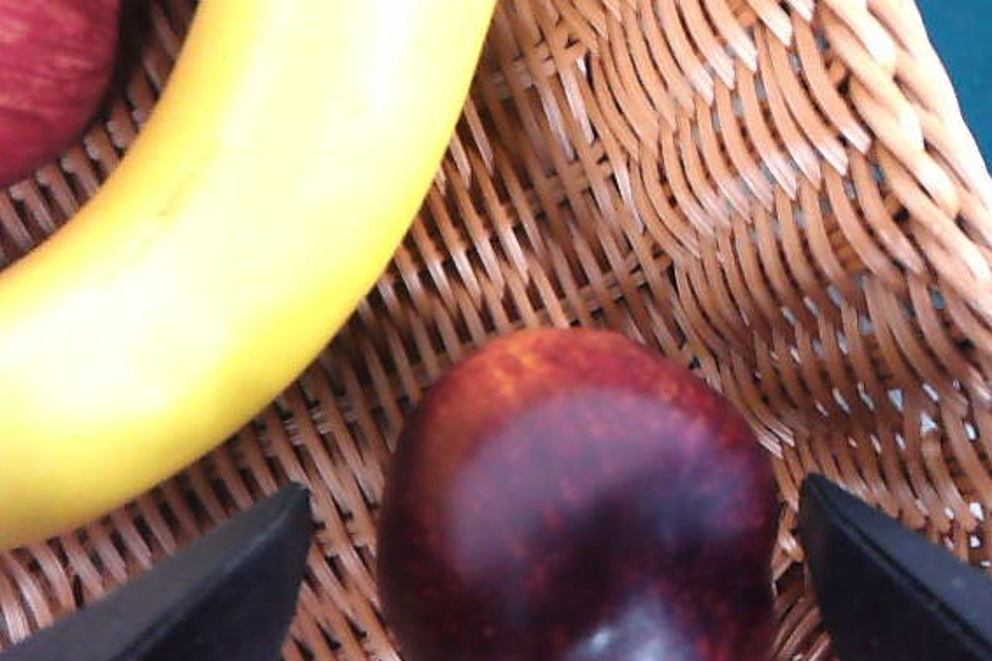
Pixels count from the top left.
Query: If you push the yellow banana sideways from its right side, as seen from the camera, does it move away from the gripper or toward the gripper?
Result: away from the gripper
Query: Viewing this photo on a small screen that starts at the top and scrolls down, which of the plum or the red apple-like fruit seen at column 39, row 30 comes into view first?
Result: the red apple-like fruit
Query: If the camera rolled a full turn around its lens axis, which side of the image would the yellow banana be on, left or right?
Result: left
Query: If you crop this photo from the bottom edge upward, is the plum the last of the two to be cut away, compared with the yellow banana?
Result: no
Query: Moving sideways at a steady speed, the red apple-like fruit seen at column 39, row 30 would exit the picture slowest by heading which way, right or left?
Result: right
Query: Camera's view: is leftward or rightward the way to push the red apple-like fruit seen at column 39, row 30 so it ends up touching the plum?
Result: rightward
